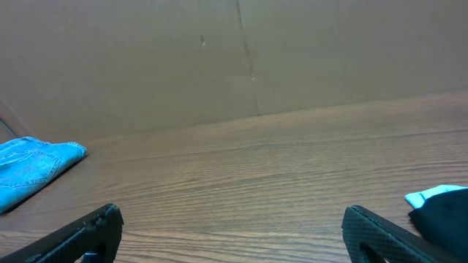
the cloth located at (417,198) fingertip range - 0.30 m
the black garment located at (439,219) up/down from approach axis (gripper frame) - 0.12 m down
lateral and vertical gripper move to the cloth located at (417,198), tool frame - 0.23 m right and 0.13 m down
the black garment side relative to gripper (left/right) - right
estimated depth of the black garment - 0.25 m
